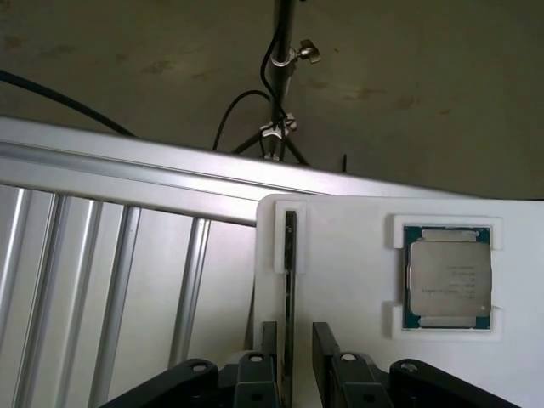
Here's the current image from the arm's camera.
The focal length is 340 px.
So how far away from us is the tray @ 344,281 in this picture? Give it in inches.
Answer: approximately 7 in
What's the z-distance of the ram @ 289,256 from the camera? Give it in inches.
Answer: approximately 6 in
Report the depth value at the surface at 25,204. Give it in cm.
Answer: approximately 19 cm
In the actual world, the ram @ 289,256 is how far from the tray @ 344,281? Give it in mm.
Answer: approximately 39 mm
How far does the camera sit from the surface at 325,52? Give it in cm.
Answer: approximately 109 cm
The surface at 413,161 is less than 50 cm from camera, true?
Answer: no
